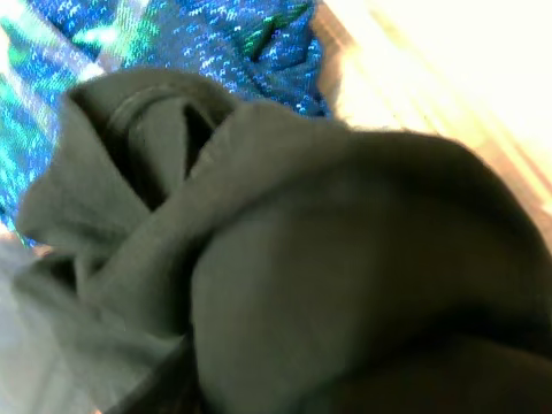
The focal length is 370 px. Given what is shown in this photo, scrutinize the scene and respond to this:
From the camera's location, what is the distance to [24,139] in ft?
0.65

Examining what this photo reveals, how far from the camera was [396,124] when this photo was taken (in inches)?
7.36

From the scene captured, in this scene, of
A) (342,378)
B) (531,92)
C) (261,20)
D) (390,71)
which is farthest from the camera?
(390,71)

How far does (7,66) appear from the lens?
188mm

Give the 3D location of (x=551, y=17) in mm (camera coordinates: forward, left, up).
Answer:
(158, -116, 80)

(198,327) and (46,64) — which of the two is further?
(46,64)

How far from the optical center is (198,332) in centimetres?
8.0

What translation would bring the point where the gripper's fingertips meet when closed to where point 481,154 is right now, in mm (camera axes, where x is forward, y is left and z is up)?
(79, -97, 59)

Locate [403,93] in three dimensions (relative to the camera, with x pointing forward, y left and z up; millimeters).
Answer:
(184, -63, 56)

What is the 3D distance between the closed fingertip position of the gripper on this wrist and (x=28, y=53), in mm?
179

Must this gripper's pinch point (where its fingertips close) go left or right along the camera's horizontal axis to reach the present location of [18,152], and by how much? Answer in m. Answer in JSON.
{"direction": "left", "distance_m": 0.144}

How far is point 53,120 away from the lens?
0.18 m

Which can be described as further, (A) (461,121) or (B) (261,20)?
(A) (461,121)

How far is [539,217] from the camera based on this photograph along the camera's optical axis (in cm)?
16.7

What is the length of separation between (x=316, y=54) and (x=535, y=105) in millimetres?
98

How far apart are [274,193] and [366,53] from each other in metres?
0.14

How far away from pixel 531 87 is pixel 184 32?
15.0cm

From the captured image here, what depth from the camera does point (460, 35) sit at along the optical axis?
17.2 centimetres

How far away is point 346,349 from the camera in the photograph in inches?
2.61

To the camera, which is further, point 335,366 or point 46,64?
point 46,64

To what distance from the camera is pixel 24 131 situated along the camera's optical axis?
19.7 centimetres

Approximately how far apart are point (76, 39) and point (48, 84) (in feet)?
0.09

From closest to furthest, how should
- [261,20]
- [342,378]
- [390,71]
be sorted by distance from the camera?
1. [342,378]
2. [261,20]
3. [390,71]

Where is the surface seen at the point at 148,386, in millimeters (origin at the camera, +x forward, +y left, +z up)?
(60, 21, -29)

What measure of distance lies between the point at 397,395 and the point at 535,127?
15.5cm

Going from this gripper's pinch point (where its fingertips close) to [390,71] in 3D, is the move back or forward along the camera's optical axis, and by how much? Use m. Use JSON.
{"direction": "forward", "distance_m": 0.090}

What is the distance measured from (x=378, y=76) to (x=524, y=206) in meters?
0.09
